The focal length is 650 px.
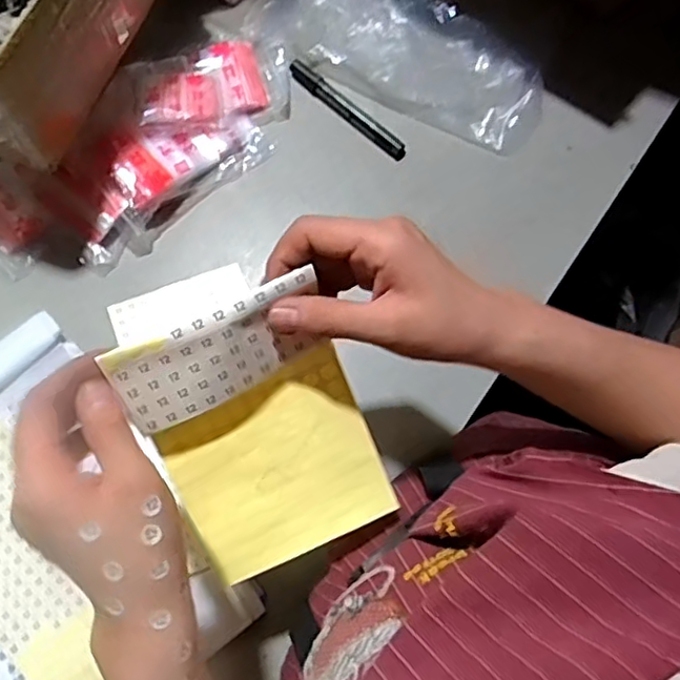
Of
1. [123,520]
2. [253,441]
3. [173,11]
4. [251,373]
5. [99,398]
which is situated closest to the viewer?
[123,520]

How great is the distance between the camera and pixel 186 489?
39.7 centimetres

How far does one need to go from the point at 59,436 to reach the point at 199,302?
28.4cm

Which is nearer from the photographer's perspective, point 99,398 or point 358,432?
point 99,398

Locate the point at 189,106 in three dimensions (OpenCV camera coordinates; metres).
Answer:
(-0.135, -0.208, 0.582)

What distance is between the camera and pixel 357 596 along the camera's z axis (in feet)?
1.179

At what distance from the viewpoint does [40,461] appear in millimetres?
300

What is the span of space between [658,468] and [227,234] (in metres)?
0.402

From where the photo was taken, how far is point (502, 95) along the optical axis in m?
0.632

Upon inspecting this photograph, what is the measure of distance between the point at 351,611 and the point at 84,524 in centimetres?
15.2

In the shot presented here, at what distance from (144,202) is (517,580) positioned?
44.4 centimetres

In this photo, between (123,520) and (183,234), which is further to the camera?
(183,234)

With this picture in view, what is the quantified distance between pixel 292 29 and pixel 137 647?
1.834 feet

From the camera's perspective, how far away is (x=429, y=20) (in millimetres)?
621

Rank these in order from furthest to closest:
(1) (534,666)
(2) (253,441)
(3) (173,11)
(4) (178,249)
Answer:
(3) (173,11) → (4) (178,249) → (2) (253,441) → (1) (534,666)

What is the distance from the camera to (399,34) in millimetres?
627

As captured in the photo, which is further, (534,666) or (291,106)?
(291,106)

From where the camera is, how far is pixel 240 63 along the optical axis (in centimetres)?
62.3

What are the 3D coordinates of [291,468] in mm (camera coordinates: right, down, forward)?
(-32, 82, 415)

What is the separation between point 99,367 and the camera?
13.16 inches

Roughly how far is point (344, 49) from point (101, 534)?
51.4 cm

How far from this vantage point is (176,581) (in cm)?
30.9

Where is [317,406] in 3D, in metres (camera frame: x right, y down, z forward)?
(-0.014, 0.042, 0.410)
